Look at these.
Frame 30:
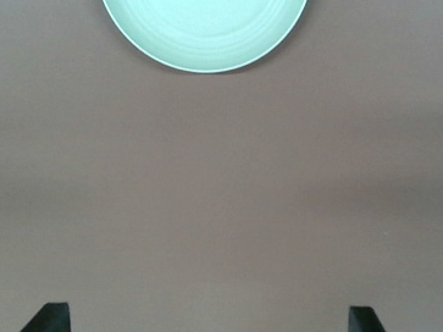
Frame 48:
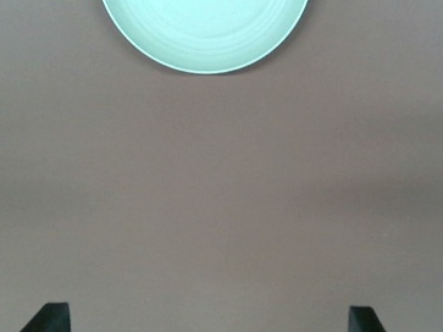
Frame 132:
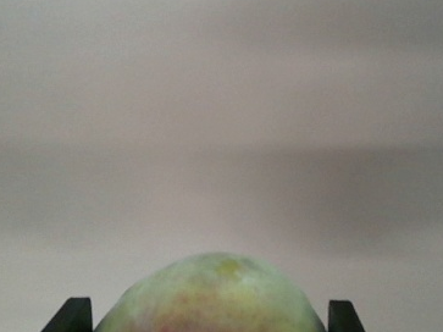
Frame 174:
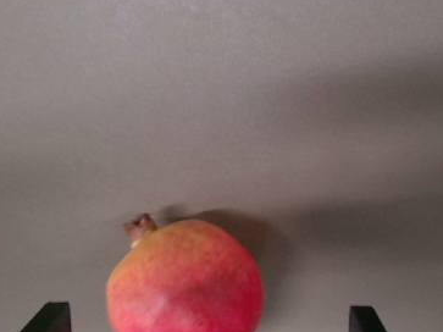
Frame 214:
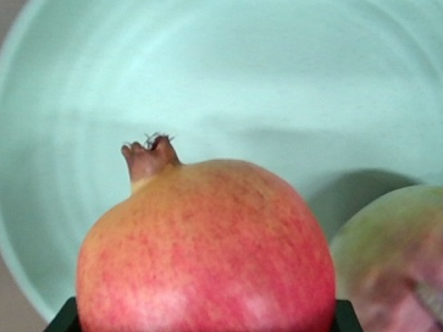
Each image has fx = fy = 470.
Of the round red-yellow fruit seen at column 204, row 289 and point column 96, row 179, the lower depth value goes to the round red-yellow fruit seen at column 204, row 289.
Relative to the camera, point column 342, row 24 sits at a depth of 185 mm.
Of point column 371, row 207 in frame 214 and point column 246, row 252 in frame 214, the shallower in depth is point column 246, row 252 in frame 214.
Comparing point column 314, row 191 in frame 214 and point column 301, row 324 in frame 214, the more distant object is point column 314, row 191 in frame 214.
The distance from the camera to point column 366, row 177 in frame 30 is 559 mm.
